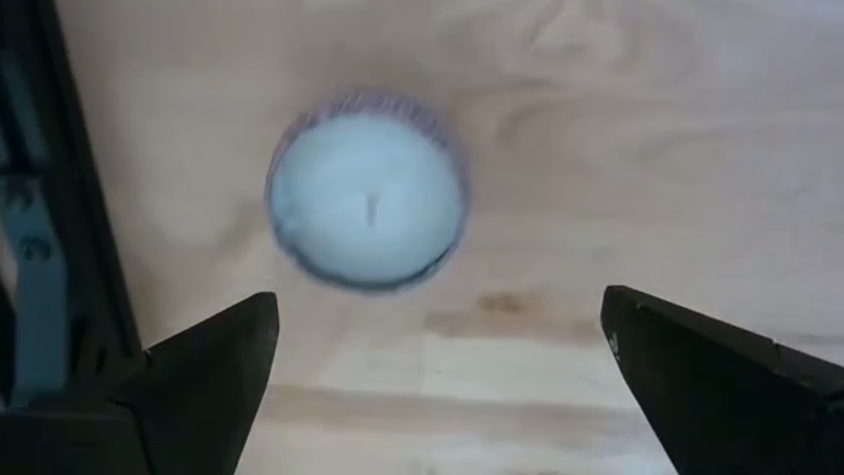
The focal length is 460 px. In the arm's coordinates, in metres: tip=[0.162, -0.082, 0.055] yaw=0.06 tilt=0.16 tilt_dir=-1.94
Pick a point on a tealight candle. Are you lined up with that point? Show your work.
Tealight candle: pixel (367, 207)
Spot straight below the gripper: (435, 236)
Offset right in the image: about -0.020 m
Offset up in the image: about 0.009 m
Image right, in the arm's axes = (cos(yaw), sin(yaw)) = (cos(0.06), sin(0.06)) = (0.998, 0.060)
Image up, in the arm's axes = (-sin(yaw), cos(yaw)) = (-0.060, 0.998)
Move = offset right * image right + offset up * image up = -0.020 * (0.998, 0.060) + 0.009 * (-0.060, 0.998) = (-0.021, 0.008) m
New position = tip + move = (0.162, -0.082) + (-0.021, 0.008) = (0.141, -0.074) m
Distance to move = sqrt((-0.021)^2 + 0.008^2) = 0.022 m
Lined up (within 0.02 m)? 0.022 >= 0.02, so no
